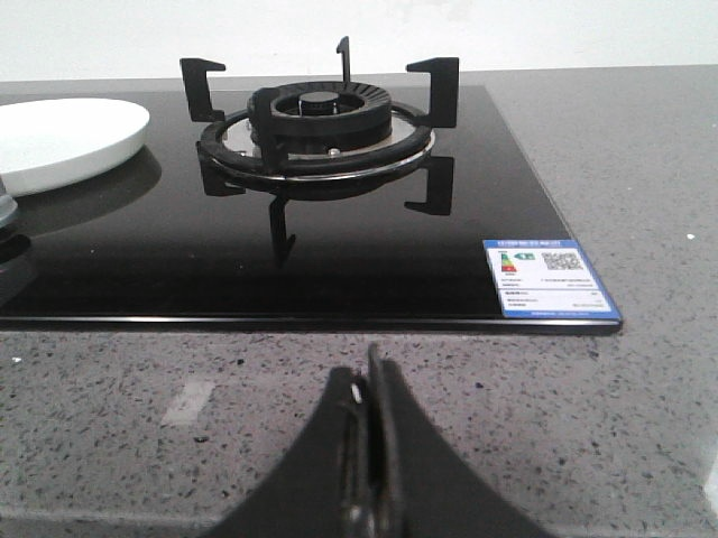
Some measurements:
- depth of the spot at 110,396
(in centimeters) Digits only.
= 20.8
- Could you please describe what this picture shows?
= A black glass gas stove with a round burner sits on a speckled grey countertop, with a white dish on its left side, an energy label on its front right corner, and a dark gripper in the foreground.
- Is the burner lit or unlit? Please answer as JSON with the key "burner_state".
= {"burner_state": "unlit"}
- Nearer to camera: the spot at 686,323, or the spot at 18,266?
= spot at 686,323
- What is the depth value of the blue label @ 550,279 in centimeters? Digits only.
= 25.5
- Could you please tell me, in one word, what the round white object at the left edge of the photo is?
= Plate
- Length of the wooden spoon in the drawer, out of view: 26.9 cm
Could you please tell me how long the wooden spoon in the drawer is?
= 26.9 cm
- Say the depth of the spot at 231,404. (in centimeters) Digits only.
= 20.2
